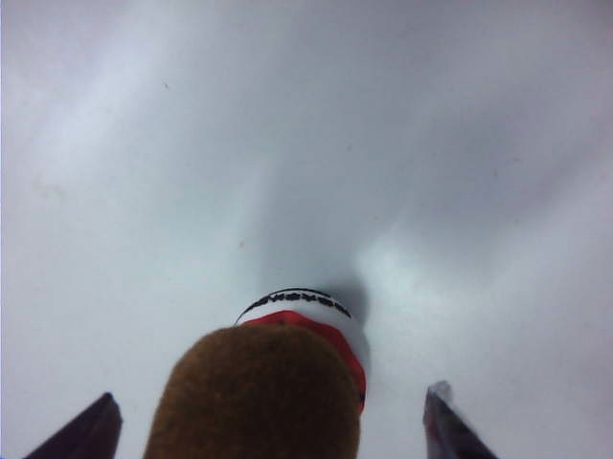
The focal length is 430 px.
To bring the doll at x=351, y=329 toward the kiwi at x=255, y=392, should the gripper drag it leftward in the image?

Yes.

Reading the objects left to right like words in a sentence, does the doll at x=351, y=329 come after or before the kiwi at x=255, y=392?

After.

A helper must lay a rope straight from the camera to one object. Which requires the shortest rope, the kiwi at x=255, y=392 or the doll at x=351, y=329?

The kiwi.

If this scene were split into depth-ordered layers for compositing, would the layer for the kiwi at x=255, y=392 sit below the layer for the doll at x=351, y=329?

No.

